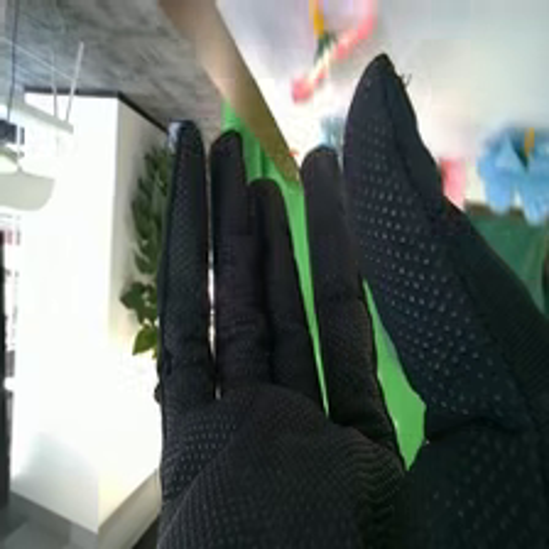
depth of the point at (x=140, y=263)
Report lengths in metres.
Approx. 2.75 m.

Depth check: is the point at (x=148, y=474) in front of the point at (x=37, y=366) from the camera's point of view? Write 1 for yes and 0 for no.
0

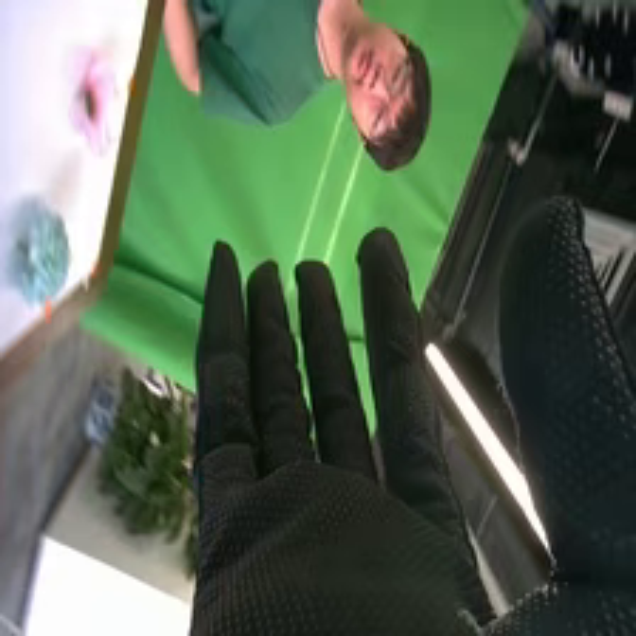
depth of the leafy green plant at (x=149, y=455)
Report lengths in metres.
Approx. 2.71 m.

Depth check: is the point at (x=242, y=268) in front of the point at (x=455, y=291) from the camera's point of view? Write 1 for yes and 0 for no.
1

